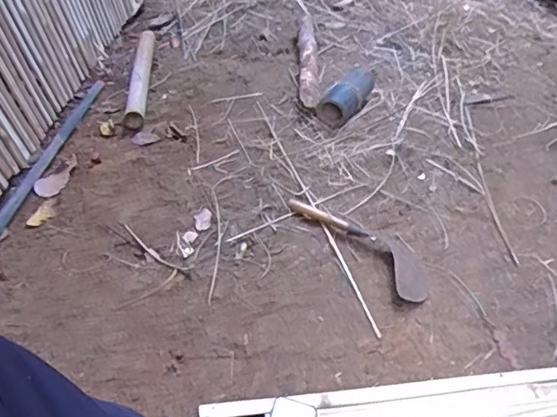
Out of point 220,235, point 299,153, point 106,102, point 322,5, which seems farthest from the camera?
point 322,5

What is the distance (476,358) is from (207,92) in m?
1.164

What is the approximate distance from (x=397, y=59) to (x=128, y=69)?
960mm

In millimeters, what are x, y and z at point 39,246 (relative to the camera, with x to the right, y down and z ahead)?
(-530, 85, 1186)

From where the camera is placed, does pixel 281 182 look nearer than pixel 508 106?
Yes

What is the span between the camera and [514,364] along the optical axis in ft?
3.584

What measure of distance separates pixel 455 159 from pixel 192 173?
747 millimetres

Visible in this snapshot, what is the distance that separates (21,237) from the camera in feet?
3.940

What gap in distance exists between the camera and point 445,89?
1.860 metres

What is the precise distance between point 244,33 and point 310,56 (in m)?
0.363

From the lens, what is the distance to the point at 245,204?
1.378 meters

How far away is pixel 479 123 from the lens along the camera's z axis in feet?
5.736

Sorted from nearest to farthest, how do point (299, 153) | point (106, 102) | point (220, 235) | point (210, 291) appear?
point (210, 291) < point (220, 235) < point (299, 153) < point (106, 102)

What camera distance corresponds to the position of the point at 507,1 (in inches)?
101.68

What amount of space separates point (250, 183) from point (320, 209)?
20.0 cm

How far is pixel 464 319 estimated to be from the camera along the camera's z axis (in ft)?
3.802

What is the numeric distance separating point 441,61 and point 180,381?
1.526m

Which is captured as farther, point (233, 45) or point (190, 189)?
point (233, 45)

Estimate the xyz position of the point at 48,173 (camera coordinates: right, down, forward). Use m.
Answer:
(-0.580, -0.087, 1.349)

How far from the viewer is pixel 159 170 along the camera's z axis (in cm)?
146.8

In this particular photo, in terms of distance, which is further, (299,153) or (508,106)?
(508,106)

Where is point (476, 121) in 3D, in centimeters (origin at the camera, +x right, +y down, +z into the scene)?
(61.4, -27.3, 175.7)

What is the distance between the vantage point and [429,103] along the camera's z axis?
1785 mm
